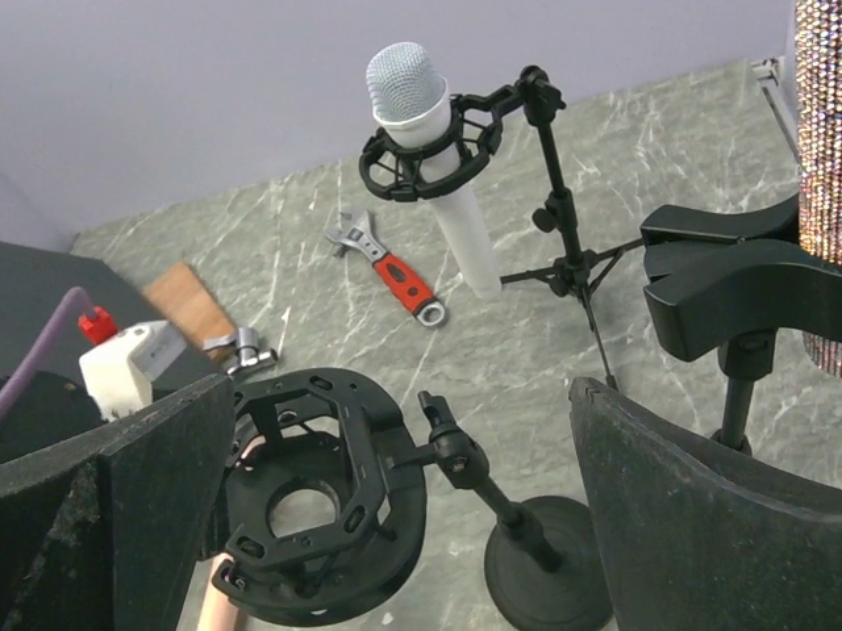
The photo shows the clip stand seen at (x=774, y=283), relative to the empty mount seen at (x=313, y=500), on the right.
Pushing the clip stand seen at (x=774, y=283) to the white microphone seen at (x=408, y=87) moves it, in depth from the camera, farther
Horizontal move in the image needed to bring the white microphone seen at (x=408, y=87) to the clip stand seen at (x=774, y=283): right.
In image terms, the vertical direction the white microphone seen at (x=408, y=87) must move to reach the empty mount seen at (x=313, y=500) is down.
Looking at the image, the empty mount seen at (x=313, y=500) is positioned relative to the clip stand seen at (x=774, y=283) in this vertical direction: down.
